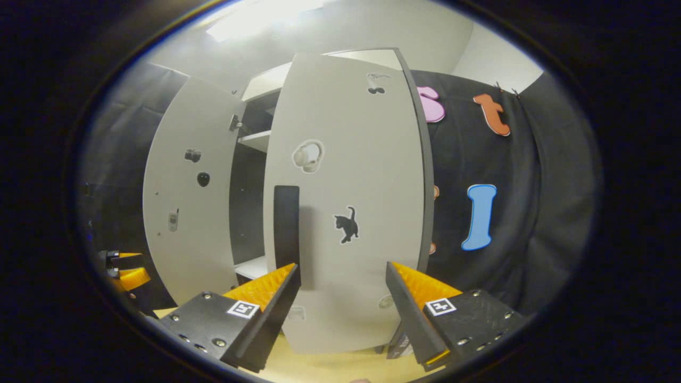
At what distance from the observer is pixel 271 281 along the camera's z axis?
106 mm

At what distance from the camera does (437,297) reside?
76mm

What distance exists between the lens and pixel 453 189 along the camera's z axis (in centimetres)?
55.7

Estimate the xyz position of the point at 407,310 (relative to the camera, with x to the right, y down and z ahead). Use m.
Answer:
(0.041, 0.082, 0.078)

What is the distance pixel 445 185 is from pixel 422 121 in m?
0.396

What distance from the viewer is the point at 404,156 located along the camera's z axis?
0.832 feet

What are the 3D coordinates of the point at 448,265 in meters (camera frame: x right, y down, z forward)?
(0.454, 0.338, 0.566)

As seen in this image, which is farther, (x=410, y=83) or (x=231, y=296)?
(x=410, y=83)

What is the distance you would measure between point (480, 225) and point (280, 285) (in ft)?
2.468

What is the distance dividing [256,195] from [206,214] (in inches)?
8.64

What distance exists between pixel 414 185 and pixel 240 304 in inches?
10.71

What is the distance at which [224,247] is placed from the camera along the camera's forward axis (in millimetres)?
375

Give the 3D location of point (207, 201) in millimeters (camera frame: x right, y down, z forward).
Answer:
(-335, 17, 330)

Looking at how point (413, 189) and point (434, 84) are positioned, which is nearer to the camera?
point (413, 189)

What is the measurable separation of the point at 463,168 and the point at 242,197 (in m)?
0.803

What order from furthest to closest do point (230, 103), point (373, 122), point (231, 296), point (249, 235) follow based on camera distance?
point (249, 235) → point (230, 103) → point (373, 122) → point (231, 296)

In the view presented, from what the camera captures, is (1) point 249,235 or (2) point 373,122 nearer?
(2) point 373,122

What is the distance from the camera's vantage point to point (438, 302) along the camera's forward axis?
0.066m

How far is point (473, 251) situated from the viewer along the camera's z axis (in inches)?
20.93

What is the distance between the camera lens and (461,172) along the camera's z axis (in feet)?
1.785

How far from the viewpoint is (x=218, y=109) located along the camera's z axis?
31.3 centimetres

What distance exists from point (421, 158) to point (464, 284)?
754mm

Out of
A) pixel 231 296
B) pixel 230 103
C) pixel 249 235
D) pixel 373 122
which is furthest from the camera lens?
pixel 249 235
